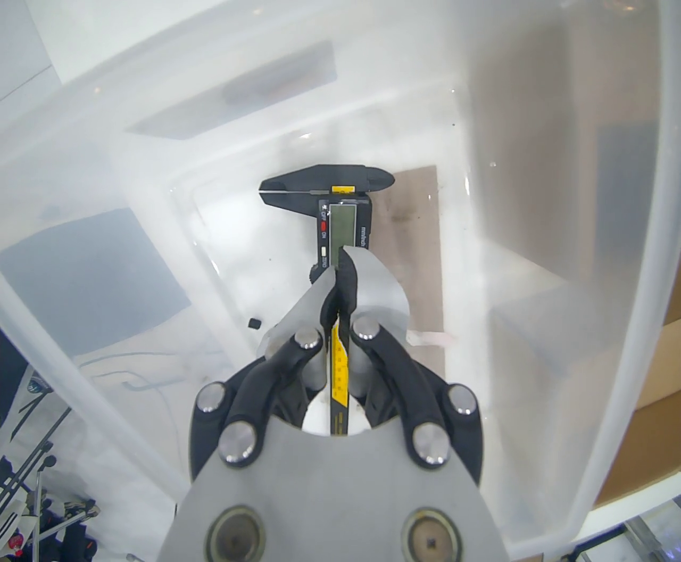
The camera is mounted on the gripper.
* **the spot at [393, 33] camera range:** 12 cm
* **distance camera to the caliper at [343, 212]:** 12 cm
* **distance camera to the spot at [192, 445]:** 6 cm
